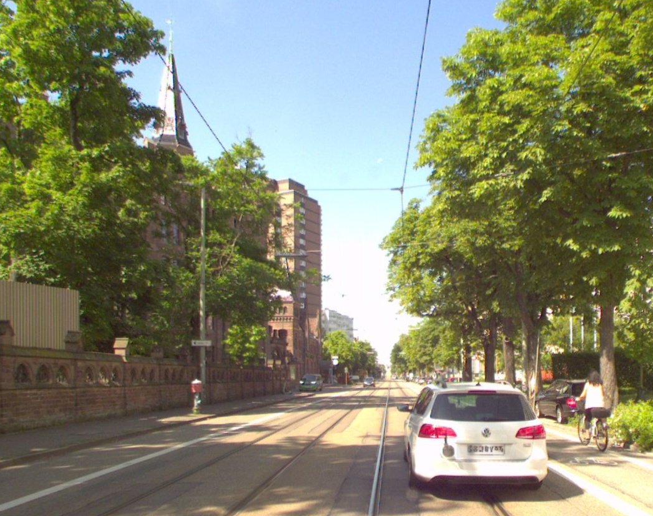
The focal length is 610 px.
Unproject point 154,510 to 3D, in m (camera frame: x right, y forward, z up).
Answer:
(-1.93, 6.70, -2.81)

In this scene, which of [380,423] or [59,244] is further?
[59,244]

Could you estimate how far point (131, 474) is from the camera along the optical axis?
942cm

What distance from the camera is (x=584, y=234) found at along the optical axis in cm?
1521

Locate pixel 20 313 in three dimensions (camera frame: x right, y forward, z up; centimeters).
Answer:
(-993, 2124, -193)

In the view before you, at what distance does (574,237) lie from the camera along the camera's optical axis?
15.7 meters

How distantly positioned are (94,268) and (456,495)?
2237cm

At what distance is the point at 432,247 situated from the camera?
31211mm

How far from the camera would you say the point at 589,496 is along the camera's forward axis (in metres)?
6.81

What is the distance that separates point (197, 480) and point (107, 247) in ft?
61.9

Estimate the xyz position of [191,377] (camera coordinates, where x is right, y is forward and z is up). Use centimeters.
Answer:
(-647, 2996, -583)

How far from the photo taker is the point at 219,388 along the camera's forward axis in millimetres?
34704

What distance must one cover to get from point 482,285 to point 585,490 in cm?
2470

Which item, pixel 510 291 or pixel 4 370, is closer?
pixel 4 370

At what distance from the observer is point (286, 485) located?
8.03 metres

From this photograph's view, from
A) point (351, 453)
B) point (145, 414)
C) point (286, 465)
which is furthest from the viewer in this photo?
point (145, 414)

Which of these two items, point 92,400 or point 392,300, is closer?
point 92,400

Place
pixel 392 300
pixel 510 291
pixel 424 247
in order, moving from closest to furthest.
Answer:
1. pixel 510 291
2. pixel 424 247
3. pixel 392 300

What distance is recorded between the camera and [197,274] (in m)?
37.2

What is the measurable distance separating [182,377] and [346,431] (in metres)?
15.5

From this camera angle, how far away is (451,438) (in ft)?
21.2

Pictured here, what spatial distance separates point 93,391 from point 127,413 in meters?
2.41

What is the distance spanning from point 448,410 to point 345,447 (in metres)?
6.02
